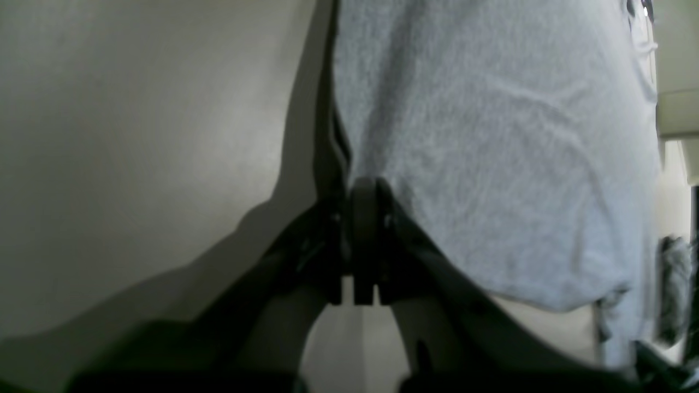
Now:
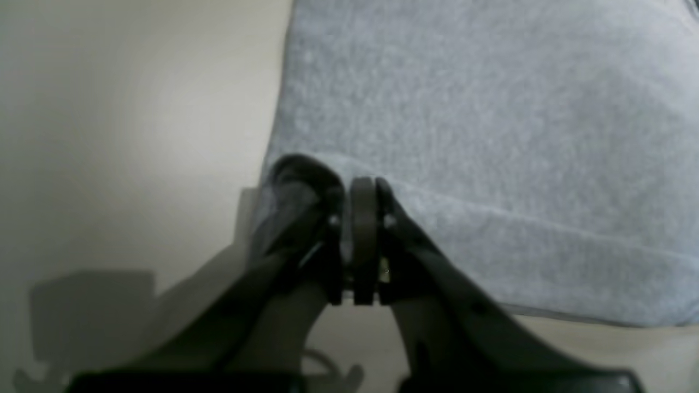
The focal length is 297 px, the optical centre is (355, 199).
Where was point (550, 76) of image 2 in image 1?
out of view
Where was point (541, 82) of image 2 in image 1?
out of view
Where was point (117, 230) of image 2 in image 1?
out of view
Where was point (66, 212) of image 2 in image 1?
out of view
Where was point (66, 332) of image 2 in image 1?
out of view
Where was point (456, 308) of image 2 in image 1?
on the gripper
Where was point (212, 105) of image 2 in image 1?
out of view
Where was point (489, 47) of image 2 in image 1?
out of view
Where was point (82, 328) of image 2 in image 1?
out of view
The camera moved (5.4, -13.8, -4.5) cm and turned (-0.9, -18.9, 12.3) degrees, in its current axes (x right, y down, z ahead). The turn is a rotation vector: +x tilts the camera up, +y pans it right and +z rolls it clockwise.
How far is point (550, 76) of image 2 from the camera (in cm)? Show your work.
In image 1: out of view, so can't triangulate
Estimated depth ≈ 22.4 cm
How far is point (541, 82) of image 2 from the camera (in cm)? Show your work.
In image 1: out of view, so can't triangulate
Estimated depth ≈ 22.2 cm
